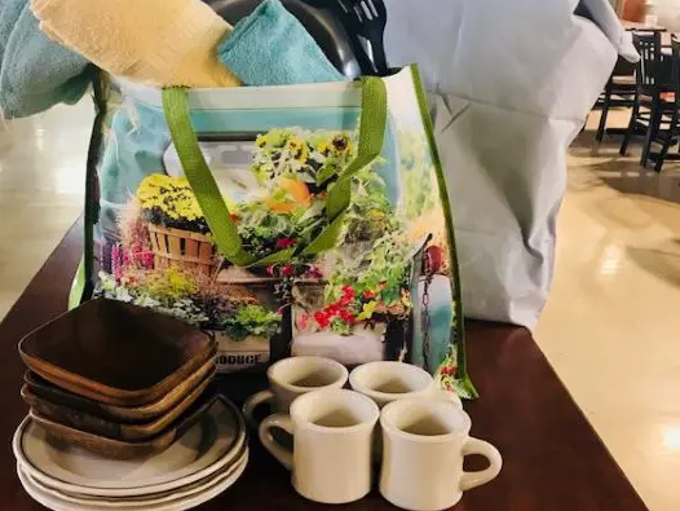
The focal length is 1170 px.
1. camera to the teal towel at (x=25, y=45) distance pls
Around 1203 mm
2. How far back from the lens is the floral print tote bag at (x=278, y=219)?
Around 1153 mm
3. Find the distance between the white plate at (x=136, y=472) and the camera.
Around 1060 mm
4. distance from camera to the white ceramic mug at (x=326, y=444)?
Around 1055 mm
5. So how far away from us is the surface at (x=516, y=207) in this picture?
Around 1364 mm
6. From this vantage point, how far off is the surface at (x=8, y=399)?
Around 1254 mm
